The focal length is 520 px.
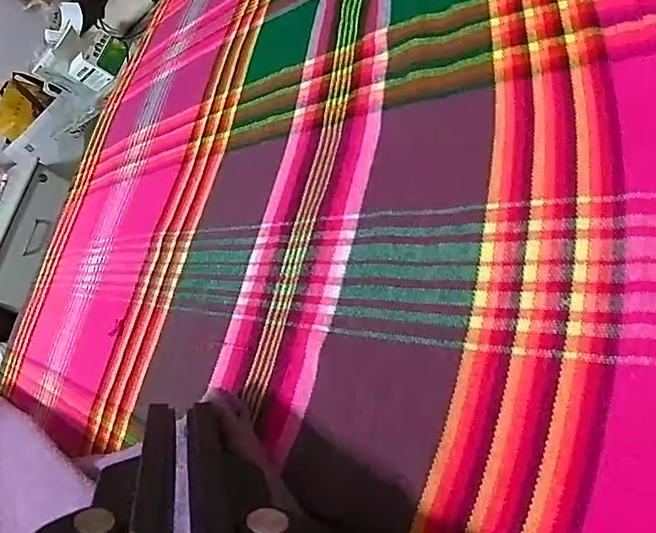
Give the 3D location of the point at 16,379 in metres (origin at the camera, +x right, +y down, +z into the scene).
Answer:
(-0.166, 0.063, 0.239)

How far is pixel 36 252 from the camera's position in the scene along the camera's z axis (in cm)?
118.4

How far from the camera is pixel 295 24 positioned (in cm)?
18.4

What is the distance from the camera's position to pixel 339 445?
9.9 centimetres

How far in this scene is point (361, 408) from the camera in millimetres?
99

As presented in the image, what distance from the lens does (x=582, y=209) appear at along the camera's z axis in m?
0.085

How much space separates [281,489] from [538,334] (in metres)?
0.053

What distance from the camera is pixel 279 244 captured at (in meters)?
0.138

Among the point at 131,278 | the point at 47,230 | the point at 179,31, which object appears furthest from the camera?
the point at 47,230

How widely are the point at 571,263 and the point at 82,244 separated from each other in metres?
0.234

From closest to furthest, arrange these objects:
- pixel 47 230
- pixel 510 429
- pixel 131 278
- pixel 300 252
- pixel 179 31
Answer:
pixel 510 429, pixel 300 252, pixel 131 278, pixel 179 31, pixel 47 230

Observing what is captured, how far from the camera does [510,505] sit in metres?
0.073

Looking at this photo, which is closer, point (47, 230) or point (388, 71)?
point (388, 71)

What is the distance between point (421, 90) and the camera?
0.125 m

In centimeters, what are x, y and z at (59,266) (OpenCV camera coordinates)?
(-14.6, -0.1, 25.7)

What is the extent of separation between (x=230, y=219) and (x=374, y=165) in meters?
0.055

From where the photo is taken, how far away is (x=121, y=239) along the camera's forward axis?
0.211 meters

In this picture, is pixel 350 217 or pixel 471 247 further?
pixel 350 217

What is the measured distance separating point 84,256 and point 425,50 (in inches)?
7.38

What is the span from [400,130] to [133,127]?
0.192 m

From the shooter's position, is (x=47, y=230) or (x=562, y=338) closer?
(x=562, y=338)

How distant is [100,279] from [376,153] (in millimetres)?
141

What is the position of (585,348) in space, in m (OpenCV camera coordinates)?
(0.043, 0.012, 0.076)
